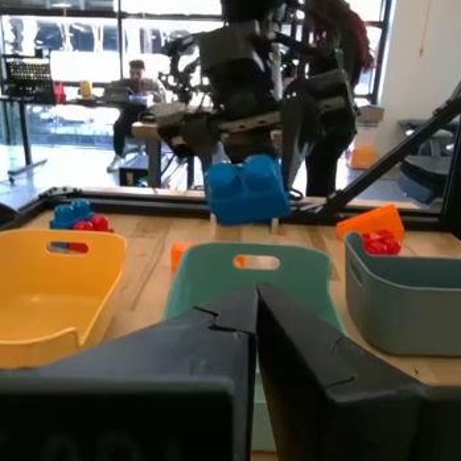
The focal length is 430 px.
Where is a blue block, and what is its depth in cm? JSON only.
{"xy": [73, 212], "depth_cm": 62.6}
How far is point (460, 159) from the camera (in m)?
0.721
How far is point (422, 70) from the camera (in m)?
4.056
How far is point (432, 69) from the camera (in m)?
4.026
